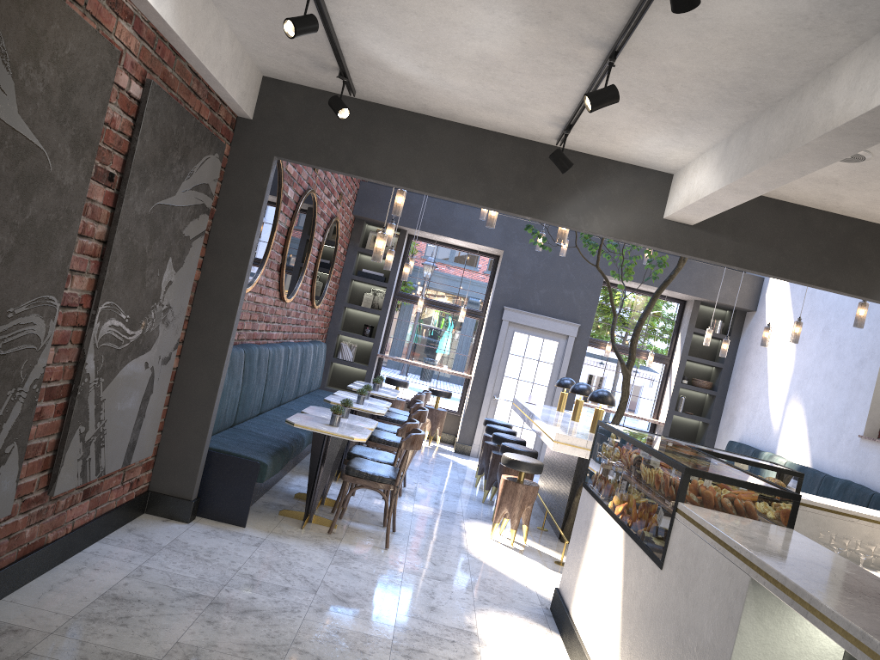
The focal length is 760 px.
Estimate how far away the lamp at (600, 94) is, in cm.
336.6
